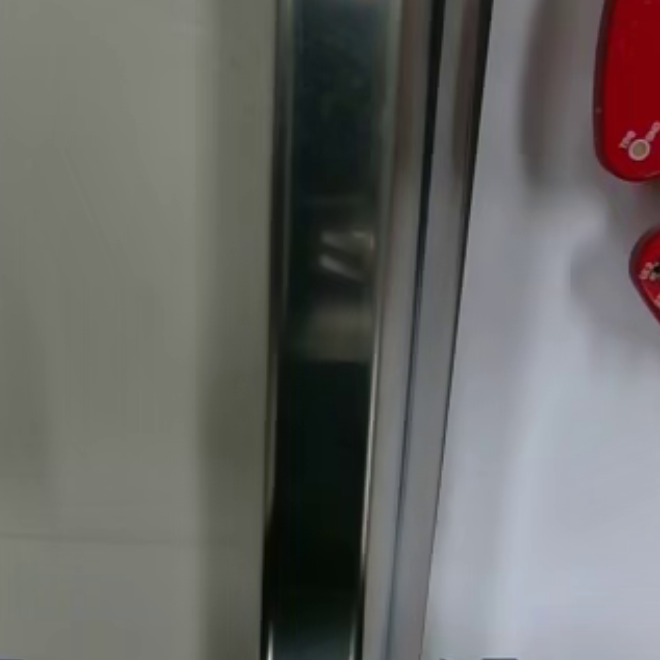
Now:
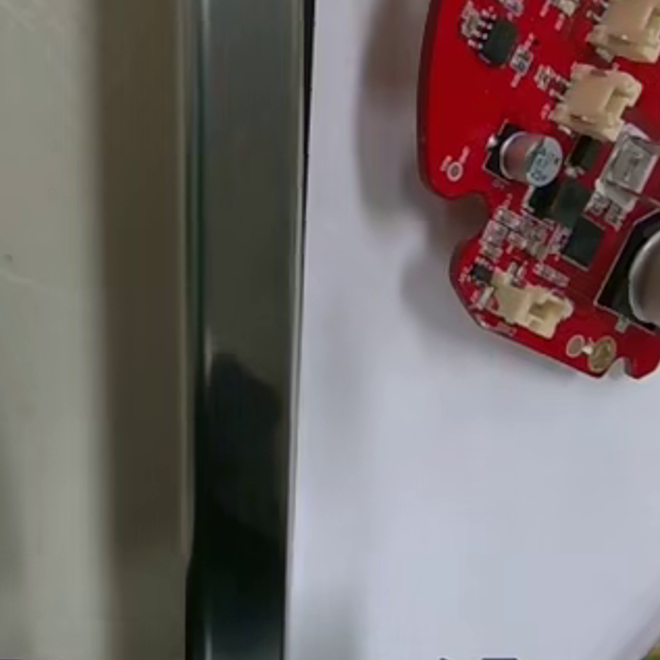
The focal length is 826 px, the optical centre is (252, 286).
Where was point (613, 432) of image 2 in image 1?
out of view
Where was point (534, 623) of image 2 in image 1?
out of view
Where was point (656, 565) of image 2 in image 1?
out of view
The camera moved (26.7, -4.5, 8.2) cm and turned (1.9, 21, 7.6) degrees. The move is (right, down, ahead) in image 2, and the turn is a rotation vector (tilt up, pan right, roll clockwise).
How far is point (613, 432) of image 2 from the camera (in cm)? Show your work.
In image 1: out of view, so can't triangulate
Depth ≈ 14.8 cm
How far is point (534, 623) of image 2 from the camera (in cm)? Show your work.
In image 1: out of view, so can't triangulate
Depth ≈ 15.3 cm
